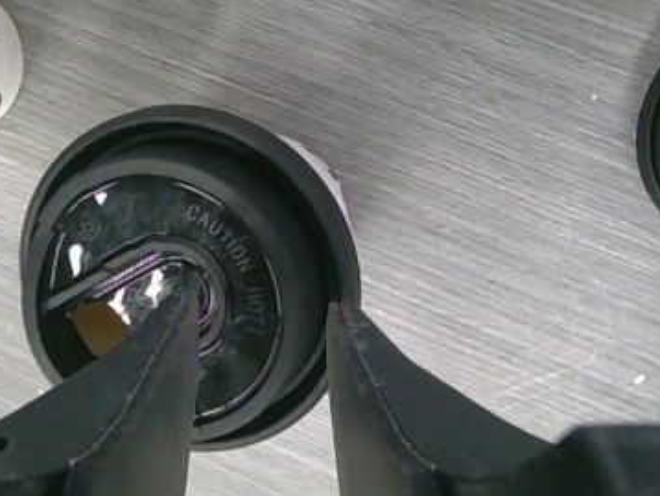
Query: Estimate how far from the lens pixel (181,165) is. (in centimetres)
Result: 15.6 cm
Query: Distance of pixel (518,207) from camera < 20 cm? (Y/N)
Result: N
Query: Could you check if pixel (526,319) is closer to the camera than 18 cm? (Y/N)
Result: N
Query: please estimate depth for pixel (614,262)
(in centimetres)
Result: 27.6 cm
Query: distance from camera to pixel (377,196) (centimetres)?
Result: 28.1 cm
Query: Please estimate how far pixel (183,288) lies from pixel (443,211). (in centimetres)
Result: 14.0 cm
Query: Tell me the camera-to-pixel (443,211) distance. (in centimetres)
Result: 27.9 cm
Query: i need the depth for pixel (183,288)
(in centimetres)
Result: 16.4 cm
